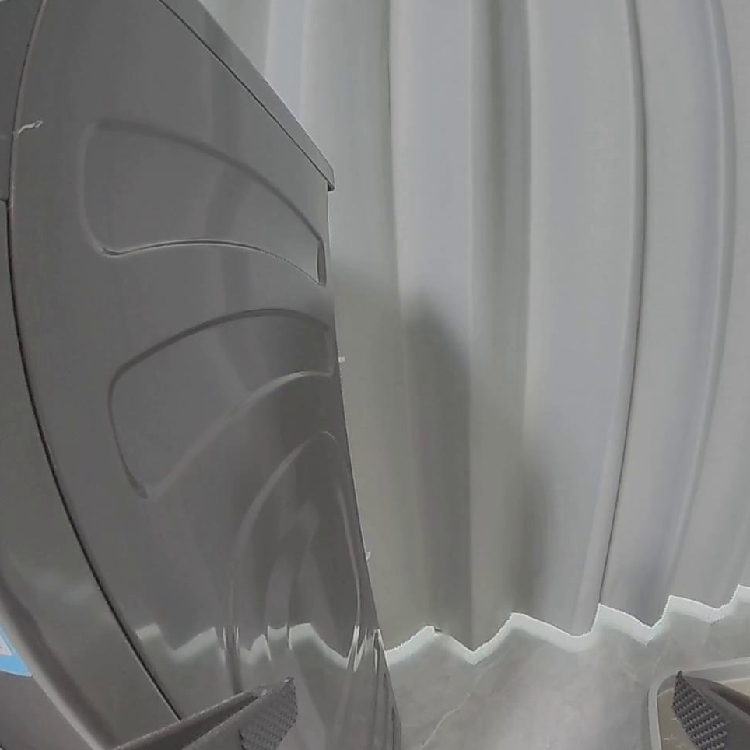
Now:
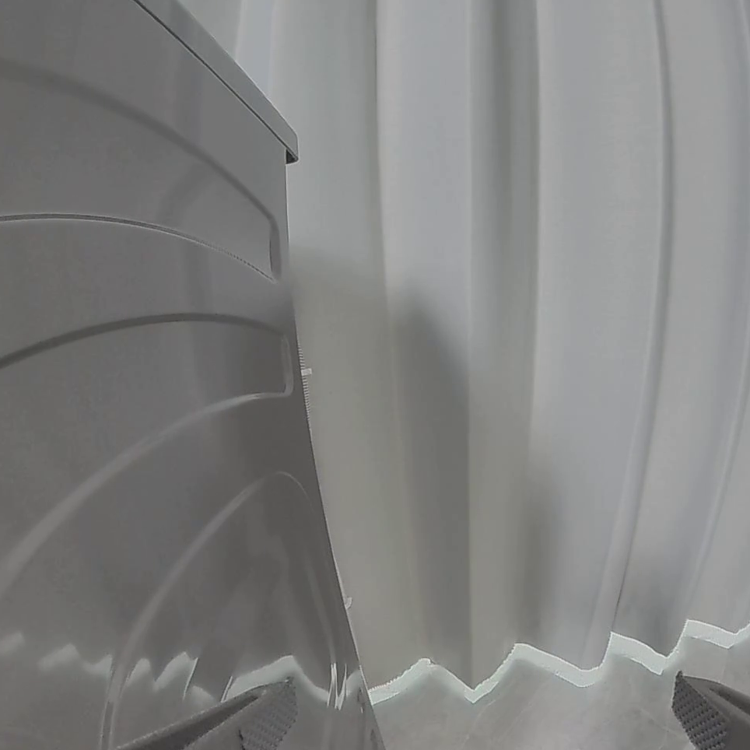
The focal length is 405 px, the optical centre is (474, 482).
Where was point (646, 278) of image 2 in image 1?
[622, 285]
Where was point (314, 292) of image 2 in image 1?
[340, 297]
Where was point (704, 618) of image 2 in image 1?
[687, 594]
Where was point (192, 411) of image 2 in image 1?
[282, 380]
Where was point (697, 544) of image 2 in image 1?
[675, 520]
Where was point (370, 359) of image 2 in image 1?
[386, 354]
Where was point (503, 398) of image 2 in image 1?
[500, 388]
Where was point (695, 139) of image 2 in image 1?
[669, 161]
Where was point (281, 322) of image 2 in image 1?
[326, 318]
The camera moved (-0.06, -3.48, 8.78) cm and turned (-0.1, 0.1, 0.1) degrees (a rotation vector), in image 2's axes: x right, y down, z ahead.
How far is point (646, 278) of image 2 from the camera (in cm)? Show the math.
In image 1: (622, 285)
Lens distortion: too large to triangulate
Estimated depth ~ 45.5 cm
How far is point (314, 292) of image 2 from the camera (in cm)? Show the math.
In image 1: (340, 297)
Lens distortion: too large to triangulate
Estimated depth ~ 42.9 cm
